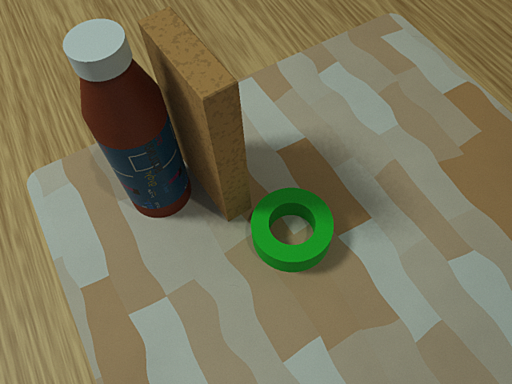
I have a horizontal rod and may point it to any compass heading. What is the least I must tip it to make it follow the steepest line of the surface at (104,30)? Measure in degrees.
0°
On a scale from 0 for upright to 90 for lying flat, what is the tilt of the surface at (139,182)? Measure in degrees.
0°
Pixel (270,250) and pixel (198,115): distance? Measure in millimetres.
106 mm
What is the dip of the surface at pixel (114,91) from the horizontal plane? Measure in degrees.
71°
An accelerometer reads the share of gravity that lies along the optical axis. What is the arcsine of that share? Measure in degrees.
60°
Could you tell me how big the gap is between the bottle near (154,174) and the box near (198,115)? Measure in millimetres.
5 mm
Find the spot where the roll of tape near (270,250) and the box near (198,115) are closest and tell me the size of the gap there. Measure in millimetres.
8 mm
